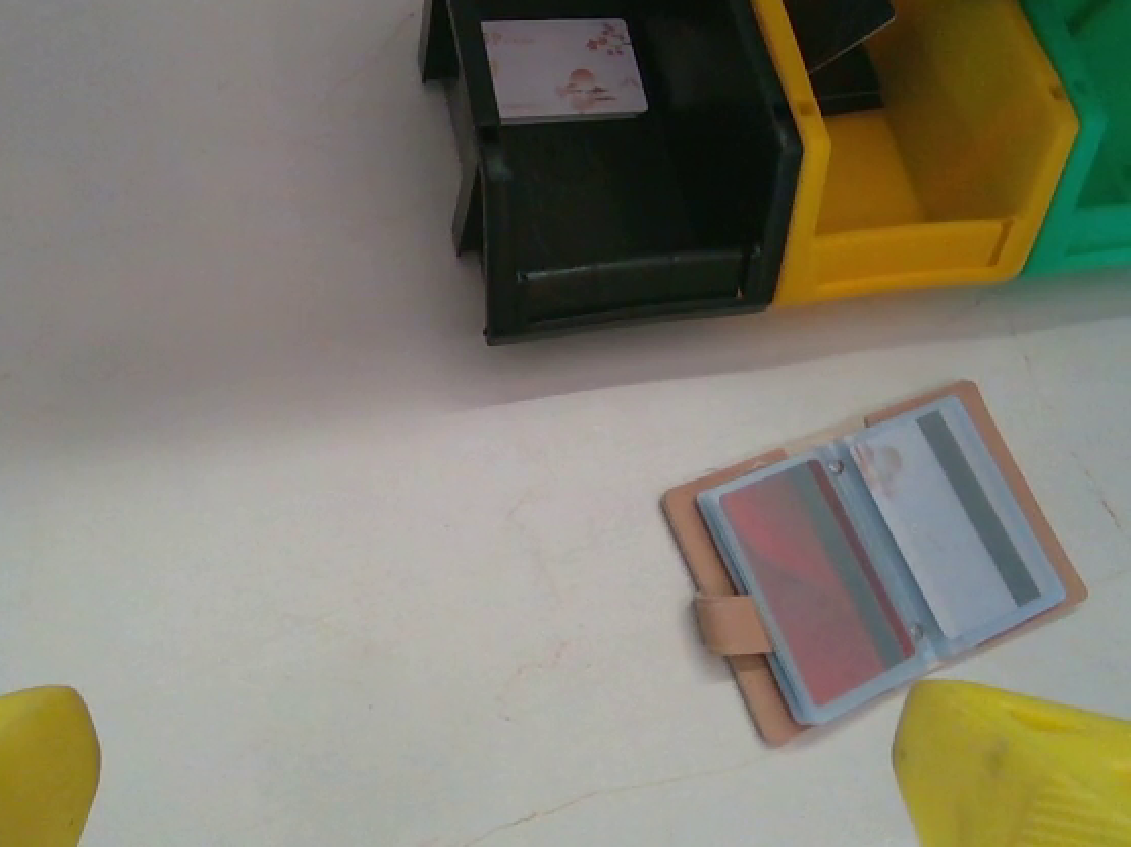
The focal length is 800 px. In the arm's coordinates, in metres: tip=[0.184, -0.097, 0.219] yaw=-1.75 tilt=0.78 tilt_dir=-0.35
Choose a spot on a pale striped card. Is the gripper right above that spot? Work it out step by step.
Pale striped card: at (958, 530)
Going straight down, the gripper lands at: (402, 701)
Error right in the picture ~ 0.227 m
Error up in the picture ~ 0.064 m
Picture right, in the arm's axes = (cos(yaw), sin(yaw)) = (cos(-1.75), sin(-1.75)) = (-0.178, -0.984)
Picture up, in the arm's axes = (-sin(yaw), cos(yaw)) = (0.984, -0.178)
Move = error right * picture right + error up * picture up = 0.227 * (-0.178, -0.984) + 0.064 * (0.984, -0.178) = (0.023, -0.235) m
Goal = tip + move = (0.184, -0.097) + (0.023, -0.235) = (0.207, -0.332) m
Length of the move = sqrt(0.023**2 + (-0.235)**2) = 0.236 m
Lined up (within 0.02 m)? 0.236 >= 0.02, so no
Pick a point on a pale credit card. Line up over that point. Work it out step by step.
Pale credit card: at (563, 68)
Going straight down, the gripper lands at: (402, 701)
Error right in the picture ~ 0.069 m
Error up in the picture ~ 0.278 m
Picture right, in the arm's axes = (cos(yaw), sin(yaw)) = (cos(-1.75), sin(-1.75)) = (-0.178, -0.984)
Picture up, in the arm's axes = (-sin(yaw), cos(yaw)) = (0.984, -0.178)
Move = error right * picture right + error up * picture up = 0.069 * (-0.178, -0.984) + 0.278 * (0.984, -0.178) = (0.261, -0.117) m
Goal = tip + move = (0.184, -0.097) + (0.261, -0.117) = (0.445, -0.214) m
Length of the move = sqrt(0.261**2 + (-0.117)**2) = 0.286 m
Already lined up (within 0.02 m)? 0.286 >= 0.02, so no
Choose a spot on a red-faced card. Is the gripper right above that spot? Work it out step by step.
Red-faced card: at (820, 587)
Going straight down, the gripper lands at: (402, 701)
Error right in the picture ~ 0.161 m
Error up in the picture ~ 0.039 m
Picture right, in the arm's axes = (cos(yaw), sin(yaw)) = (cos(-1.75), sin(-1.75)) = (-0.178, -0.984)
Picture up, in the arm's axes = (-sin(yaw), cos(yaw)) = (0.984, -0.178)
Move = error right * picture right + error up * picture up = 0.161 * (-0.178, -0.984) + 0.039 * (0.984, -0.178) = (0.010, -0.165) m
Goal = tip + move = (0.184, -0.097) + (0.010, -0.165) = (0.194, -0.262) m
Length of the move = sqrt(0.010**2 + (-0.165)**2) = 0.165 m
Lined up (within 0.02 m)? 0.165 >= 0.02, so no
